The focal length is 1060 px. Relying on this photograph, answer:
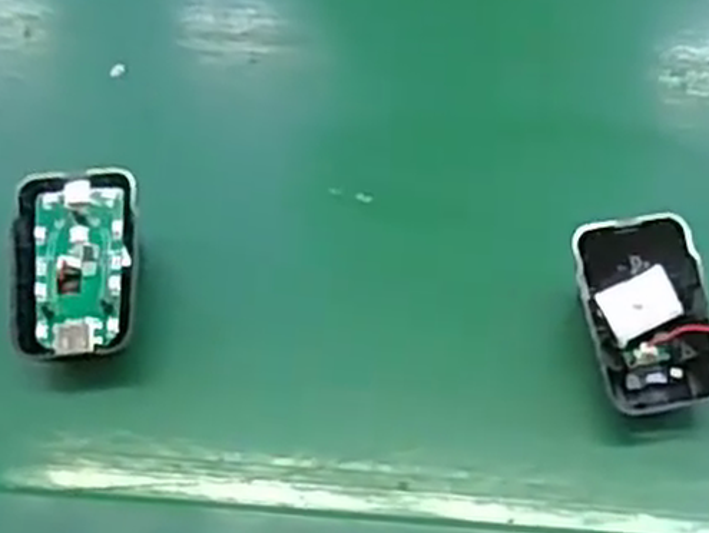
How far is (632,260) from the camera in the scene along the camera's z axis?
0.381 m

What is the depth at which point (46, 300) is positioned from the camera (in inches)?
15.83

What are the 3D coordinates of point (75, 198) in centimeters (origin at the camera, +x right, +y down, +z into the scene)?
(-10.3, -2.6, 41.3)

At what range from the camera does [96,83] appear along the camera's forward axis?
1.649 ft

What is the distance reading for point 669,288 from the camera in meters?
0.382

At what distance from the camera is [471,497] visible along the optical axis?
0.371 metres

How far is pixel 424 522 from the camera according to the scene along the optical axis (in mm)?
363

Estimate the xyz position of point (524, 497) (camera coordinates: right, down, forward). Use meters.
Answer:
(0.060, 0.081, 0.370)

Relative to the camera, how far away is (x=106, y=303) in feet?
1.315

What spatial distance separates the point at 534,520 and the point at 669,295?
0.095m

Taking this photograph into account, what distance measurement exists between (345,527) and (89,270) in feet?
0.445

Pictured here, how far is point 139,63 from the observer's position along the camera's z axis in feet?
1.696

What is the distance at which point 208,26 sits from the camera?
1.800 ft

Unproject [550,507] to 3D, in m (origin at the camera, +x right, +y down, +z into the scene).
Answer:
(0.068, 0.084, 0.367)
